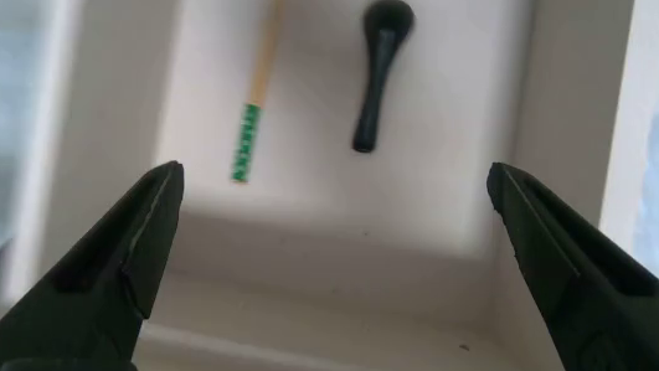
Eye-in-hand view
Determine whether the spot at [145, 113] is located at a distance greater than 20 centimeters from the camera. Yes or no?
Yes.
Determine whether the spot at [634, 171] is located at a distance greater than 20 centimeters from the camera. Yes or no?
Yes.
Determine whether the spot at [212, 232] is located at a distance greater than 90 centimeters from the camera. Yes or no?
No.
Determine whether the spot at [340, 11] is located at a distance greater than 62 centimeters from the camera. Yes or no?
No.
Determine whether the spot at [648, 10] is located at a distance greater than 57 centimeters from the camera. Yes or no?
No.
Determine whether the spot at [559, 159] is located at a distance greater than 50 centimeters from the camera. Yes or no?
No.
